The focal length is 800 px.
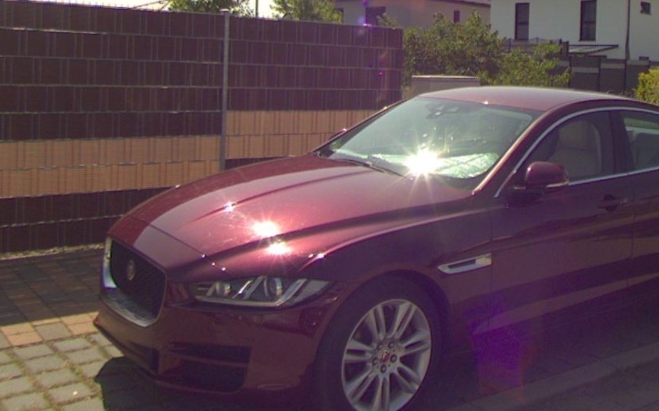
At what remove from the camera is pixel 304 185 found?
13.2 ft

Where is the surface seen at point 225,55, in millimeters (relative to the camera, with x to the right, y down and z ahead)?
(-882, -1235, 6808)

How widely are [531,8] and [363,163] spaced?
43.8m

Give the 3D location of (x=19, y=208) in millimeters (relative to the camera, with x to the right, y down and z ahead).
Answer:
(-2253, 1, 6096)

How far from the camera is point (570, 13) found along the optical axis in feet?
143

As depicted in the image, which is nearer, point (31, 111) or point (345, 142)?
point (345, 142)

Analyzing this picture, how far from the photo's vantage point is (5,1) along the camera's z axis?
19.1ft

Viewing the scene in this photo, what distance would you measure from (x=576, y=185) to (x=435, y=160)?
1587mm

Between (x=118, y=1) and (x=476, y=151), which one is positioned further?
(x=118, y=1)

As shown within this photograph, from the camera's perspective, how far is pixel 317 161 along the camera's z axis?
4.32m

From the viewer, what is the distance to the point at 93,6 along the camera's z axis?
20.2 ft

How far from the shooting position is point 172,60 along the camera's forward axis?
660 cm

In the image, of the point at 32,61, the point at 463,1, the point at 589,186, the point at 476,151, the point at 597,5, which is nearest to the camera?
the point at 589,186

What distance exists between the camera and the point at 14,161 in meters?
6.06

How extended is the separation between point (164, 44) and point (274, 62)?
1.04m

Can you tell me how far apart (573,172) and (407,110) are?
1520 mm

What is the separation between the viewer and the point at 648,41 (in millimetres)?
43251

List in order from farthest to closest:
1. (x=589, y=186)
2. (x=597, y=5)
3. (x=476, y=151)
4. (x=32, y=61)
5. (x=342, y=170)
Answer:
(x=597, y=5)
(x=32, y=61)
(x=476, y=151)
(x=589, y=186)
(x=342, y=170)

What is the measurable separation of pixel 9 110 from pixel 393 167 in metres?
3.16

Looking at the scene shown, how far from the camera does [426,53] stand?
12.2 m

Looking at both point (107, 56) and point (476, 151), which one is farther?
point (107, 56)

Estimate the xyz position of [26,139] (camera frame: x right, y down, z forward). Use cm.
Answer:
(-222, -49, 607)

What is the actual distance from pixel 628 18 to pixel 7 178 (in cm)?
4083
